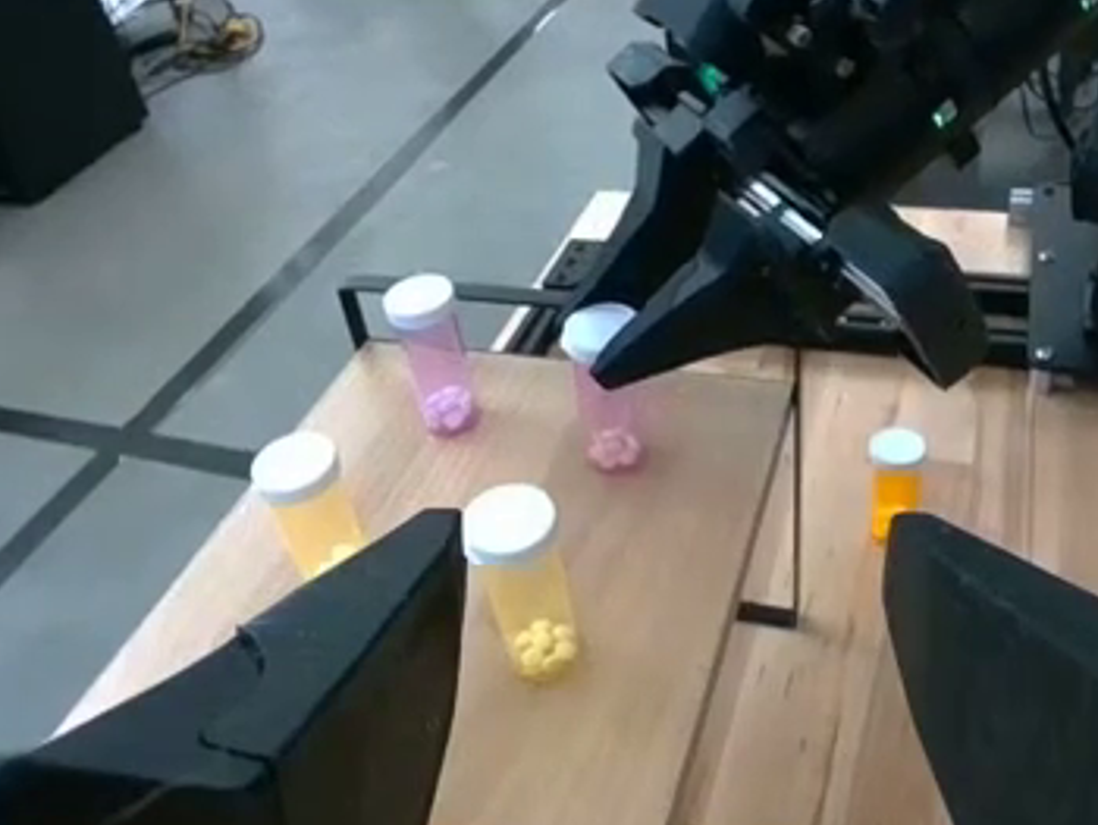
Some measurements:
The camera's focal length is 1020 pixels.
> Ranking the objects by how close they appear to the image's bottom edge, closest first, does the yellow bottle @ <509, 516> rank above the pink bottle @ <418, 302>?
Yes.
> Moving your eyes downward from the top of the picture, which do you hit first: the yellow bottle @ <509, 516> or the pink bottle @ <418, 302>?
The pink bottle.
